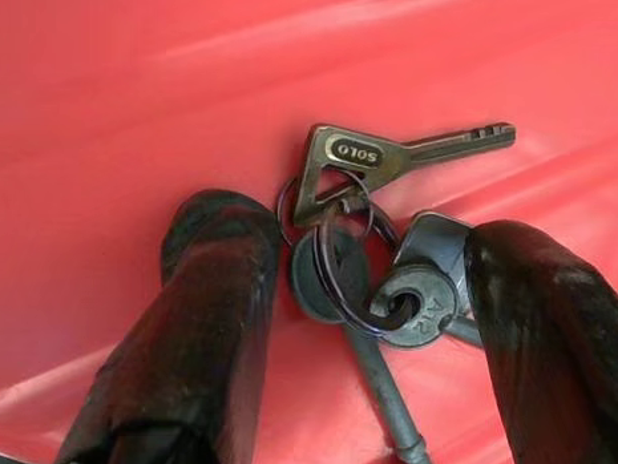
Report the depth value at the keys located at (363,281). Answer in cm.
11.0
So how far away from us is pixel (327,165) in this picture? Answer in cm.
10.8
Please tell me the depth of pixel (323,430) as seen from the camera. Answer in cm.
11.9
